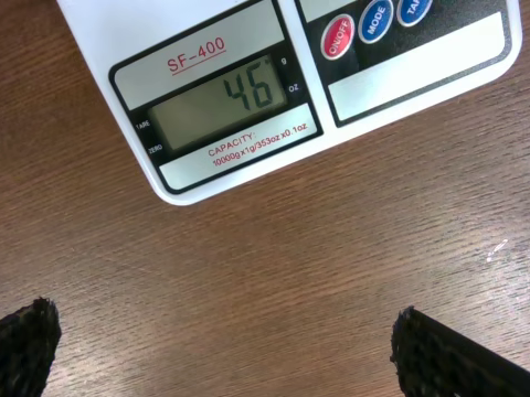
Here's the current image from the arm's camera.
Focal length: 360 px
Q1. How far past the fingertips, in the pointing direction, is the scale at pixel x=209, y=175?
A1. Roughly 6.8 cm ahead of the tips.

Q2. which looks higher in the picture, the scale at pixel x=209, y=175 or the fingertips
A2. The scale at pixel x=209, y=175 is higher in the picture.

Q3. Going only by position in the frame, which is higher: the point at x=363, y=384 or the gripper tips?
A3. The gripper tips are higher in the frame.

